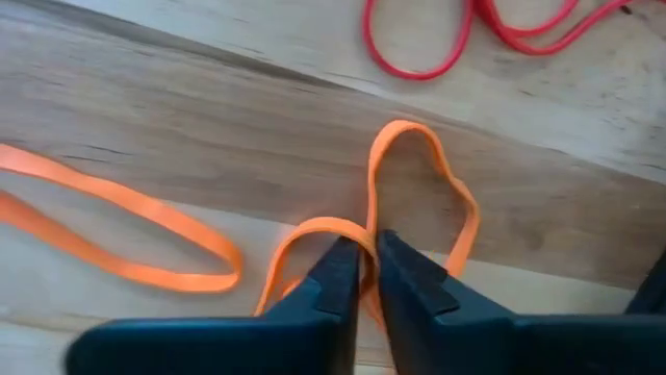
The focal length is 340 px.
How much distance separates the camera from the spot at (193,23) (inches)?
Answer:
3.2 in.
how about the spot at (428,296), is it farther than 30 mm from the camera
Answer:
Yes.
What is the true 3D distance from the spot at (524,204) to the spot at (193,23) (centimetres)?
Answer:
11.4 cm.
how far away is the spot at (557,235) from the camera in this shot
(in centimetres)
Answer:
12.2 cm.
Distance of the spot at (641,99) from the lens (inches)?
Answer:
4.2 in.
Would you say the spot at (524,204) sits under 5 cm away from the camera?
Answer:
No.
